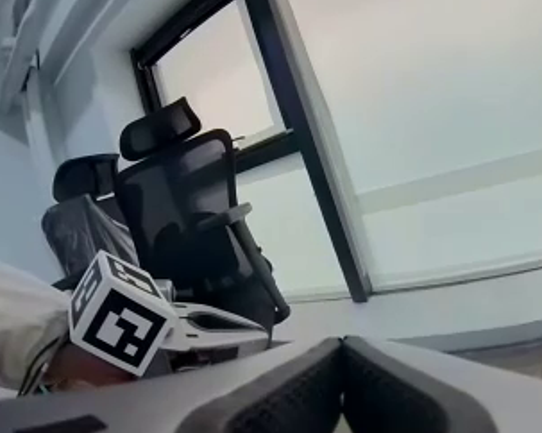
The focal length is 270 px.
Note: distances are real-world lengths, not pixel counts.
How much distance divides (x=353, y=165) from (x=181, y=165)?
0.69 m

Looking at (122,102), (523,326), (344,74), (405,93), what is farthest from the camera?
(122,102)

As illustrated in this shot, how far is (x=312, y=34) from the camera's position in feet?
3.31

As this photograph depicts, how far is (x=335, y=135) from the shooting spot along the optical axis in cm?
109.6

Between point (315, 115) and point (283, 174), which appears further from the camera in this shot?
point (283, 174)

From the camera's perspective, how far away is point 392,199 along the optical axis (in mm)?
1051

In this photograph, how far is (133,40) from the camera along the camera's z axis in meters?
1.42

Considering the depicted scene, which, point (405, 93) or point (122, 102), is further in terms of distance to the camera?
point (122, 102)

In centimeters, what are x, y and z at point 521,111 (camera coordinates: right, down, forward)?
(88.2, -38.7, 66.4)

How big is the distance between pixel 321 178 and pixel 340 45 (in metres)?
0.56

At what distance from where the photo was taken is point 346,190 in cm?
114.4

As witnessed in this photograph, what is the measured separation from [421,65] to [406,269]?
2.896 feet

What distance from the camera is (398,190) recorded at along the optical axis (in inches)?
40.38

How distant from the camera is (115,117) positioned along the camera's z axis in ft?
4.70

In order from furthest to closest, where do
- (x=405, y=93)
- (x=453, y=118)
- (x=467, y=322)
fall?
(x=405, y=93) → (x=453, y=118) → (x=467, y=322)

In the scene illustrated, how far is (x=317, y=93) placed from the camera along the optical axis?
3.504 ft

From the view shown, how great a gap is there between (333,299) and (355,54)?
1147 mm

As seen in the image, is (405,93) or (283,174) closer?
(405,93)

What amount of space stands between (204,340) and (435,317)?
36.43 inches

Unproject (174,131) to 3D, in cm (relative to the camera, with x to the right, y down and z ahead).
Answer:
(-39.0, -32.9, 105.4)

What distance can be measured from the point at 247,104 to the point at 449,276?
1.23 metres

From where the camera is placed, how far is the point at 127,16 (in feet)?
3.89

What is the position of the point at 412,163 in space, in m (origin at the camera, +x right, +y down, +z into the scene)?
(0.556, -0.213, 0.959)
